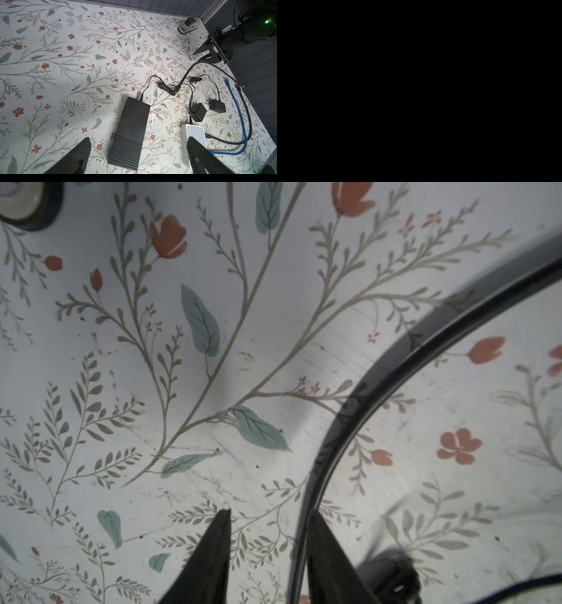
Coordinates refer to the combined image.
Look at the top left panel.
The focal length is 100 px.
the ribbed black switch box at column 130, row 131 fingertip range ... 14 cm
